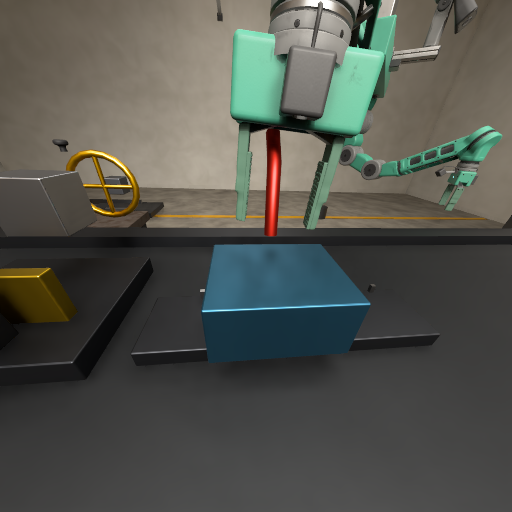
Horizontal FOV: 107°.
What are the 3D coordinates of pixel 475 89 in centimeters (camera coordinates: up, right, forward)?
(324.4, 427.7, 369.2)

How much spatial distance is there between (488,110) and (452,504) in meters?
6.084

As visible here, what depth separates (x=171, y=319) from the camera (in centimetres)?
22.1

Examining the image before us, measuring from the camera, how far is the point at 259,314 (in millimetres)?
151

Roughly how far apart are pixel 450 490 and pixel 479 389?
0.110 metres

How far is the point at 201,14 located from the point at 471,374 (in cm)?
534.1

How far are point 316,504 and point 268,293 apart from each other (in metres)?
0.140

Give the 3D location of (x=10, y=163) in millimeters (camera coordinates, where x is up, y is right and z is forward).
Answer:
(1969, -5226, 4033)

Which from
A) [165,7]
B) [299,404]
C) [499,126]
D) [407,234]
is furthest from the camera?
[499,126]

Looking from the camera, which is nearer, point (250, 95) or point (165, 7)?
point (250, 95)

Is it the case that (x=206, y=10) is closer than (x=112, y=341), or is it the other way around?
(x=112, y=341)

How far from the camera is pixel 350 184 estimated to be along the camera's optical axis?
16.310 feet

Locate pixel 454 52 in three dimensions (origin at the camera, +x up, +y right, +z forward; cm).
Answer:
(409.1, 399.1, 380.9)

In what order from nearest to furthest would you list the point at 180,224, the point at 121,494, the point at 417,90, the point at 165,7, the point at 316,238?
1. the point at 121,494
2. the point at 316,238
3. the point at 180,224
4. the point at 165,7
5. the point at 417,90

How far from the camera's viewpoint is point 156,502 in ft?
0.403

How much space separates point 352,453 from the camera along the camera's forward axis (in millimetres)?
146

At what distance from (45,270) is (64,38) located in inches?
223.79

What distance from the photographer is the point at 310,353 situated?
186 millimetres

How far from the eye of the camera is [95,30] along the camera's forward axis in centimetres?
320.7

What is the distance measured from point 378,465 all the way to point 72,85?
231.93 inches

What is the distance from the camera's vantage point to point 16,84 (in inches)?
135.53

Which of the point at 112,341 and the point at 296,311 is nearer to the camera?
the point at 296,311

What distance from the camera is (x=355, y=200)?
4.317m
